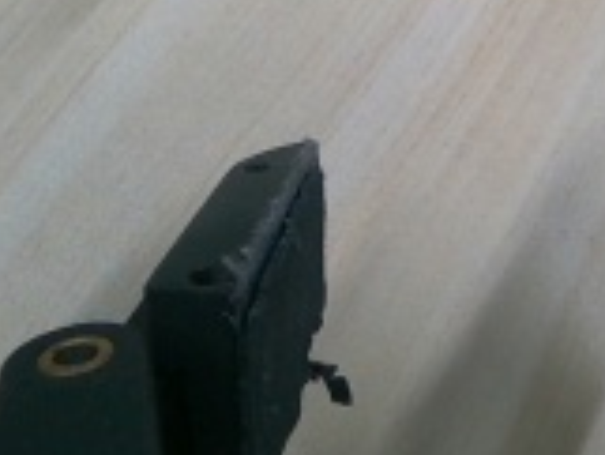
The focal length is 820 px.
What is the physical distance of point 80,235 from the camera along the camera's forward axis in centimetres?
13.0

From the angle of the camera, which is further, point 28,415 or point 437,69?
point 437,69

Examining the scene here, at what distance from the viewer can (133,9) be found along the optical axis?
14.0 centimetres

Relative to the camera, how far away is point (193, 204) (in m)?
0.13

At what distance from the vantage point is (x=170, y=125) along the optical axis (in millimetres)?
135

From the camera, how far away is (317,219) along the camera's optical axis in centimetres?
9.5

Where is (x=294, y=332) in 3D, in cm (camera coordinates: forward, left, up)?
(8.7, 0.0, -1.1)

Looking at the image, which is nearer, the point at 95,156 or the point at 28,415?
the point at 28,415

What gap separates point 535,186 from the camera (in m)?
0.13

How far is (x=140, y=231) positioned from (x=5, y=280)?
0.76 inches

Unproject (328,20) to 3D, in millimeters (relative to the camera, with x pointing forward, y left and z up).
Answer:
(140, -5, 36)

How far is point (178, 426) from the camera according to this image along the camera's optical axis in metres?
0.07

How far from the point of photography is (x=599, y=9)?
0.464 feet

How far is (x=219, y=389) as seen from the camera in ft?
0.24

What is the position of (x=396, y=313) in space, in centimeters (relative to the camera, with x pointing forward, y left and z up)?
(12.6, -1.5, -1.3)

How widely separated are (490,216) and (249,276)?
2.64 inches

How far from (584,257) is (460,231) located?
0.83 inches

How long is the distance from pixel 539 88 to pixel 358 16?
0.03m
